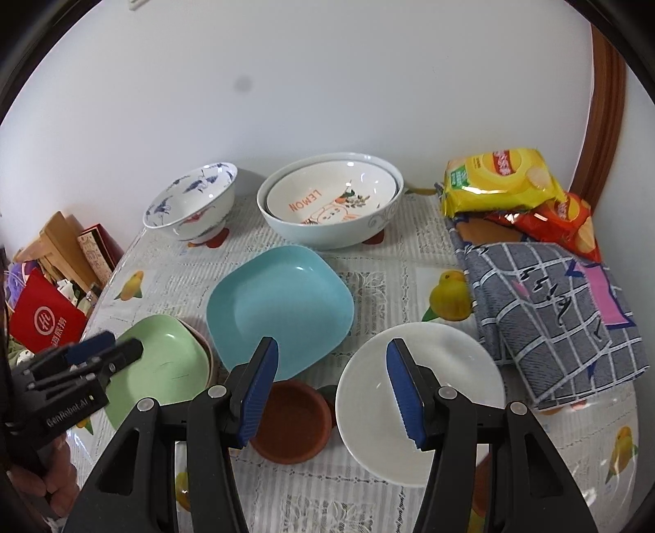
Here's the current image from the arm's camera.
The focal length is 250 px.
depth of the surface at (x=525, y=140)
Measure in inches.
12.0
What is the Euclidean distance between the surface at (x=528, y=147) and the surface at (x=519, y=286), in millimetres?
317
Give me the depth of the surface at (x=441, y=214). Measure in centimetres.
35.6
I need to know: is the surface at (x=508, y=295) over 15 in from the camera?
No
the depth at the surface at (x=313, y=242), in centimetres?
28.6
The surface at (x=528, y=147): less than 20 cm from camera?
No
